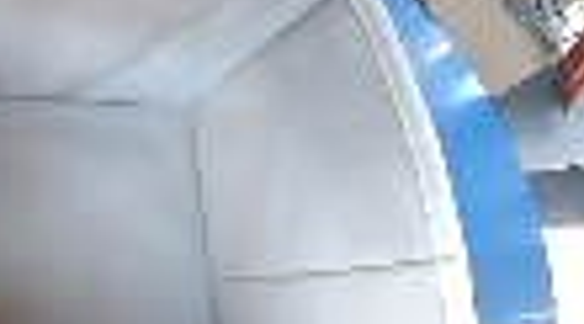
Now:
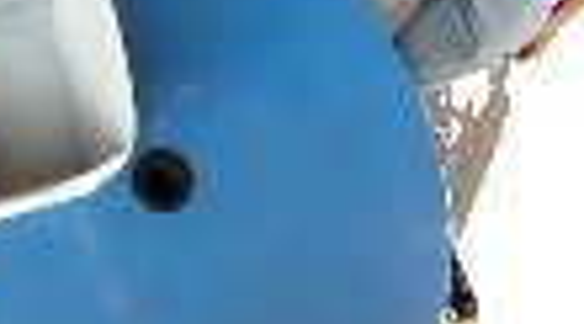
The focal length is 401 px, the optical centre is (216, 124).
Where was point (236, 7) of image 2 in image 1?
hidden
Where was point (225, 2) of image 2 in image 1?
hidden
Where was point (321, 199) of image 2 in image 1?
out of view
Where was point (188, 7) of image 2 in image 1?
hidden
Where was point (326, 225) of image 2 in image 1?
out of view
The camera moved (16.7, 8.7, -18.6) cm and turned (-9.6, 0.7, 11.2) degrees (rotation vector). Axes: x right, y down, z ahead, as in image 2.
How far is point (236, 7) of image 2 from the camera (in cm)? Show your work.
In image 1: hidden, so can't triangulate
Depth ~ 57.0 cm
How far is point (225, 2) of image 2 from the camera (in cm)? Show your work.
In image 1: hidden, so can't triangulate
Depth ~ 56.5 cm
